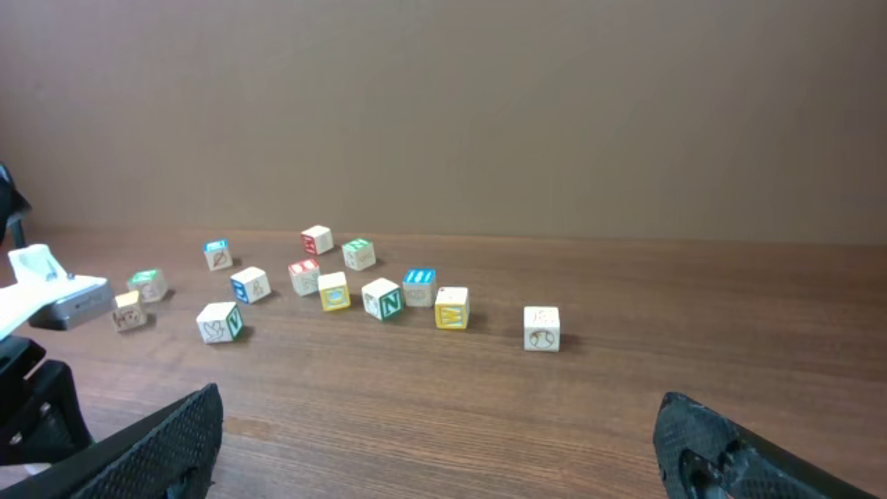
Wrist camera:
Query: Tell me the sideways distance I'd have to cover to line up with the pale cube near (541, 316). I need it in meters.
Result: Maybe 0.088 meters right.
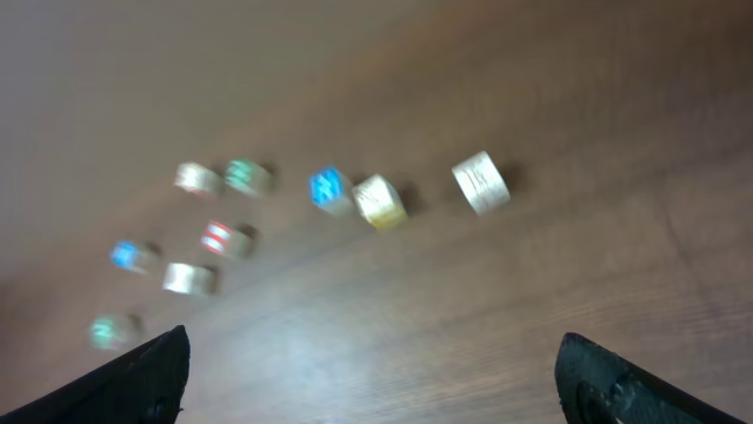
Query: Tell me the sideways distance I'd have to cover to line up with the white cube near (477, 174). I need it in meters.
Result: Maybe 0.080 meters right.
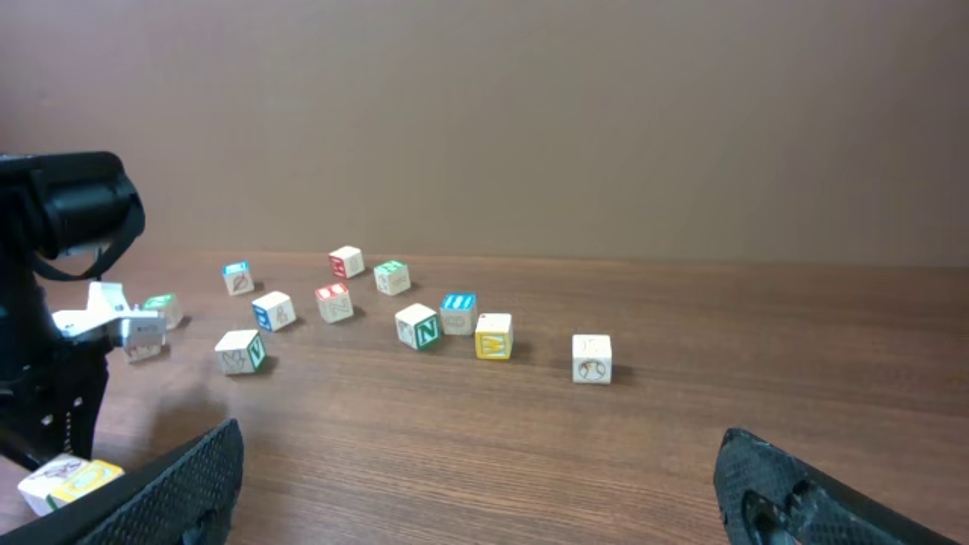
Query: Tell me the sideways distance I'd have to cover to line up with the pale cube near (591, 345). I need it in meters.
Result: Maybe 0.088 meters right.
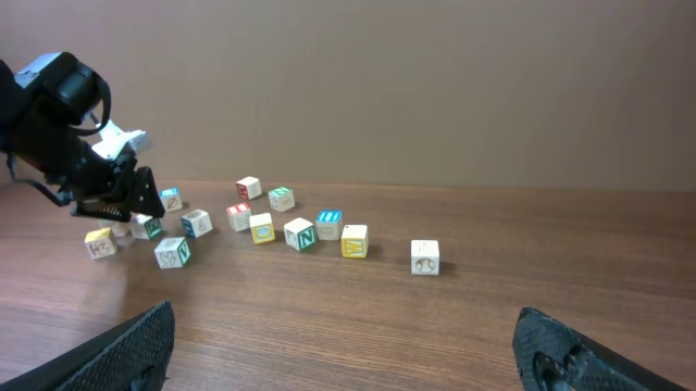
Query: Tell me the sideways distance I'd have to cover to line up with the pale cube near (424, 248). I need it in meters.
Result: Maybe 0.088 meters right.
